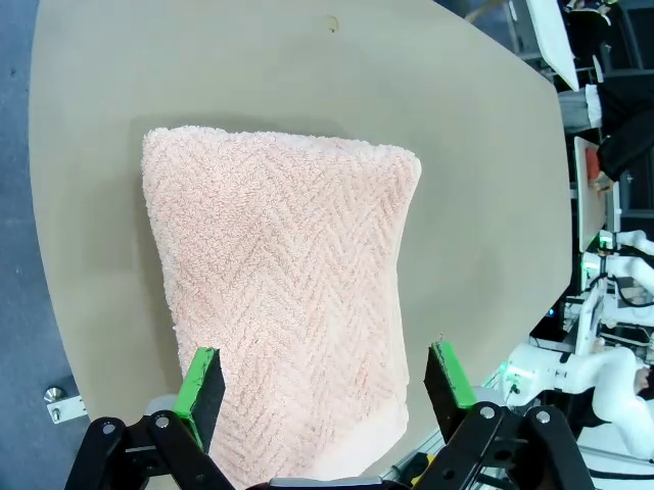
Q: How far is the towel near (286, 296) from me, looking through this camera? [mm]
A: 224 mm.
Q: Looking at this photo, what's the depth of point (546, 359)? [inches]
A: I'd estimate 34.6 in.
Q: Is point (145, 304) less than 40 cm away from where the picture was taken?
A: yes
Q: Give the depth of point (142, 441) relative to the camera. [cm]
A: About 8.4 cm.
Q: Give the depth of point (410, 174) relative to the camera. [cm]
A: It's 26.1 cm away.
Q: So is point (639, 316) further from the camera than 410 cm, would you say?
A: no
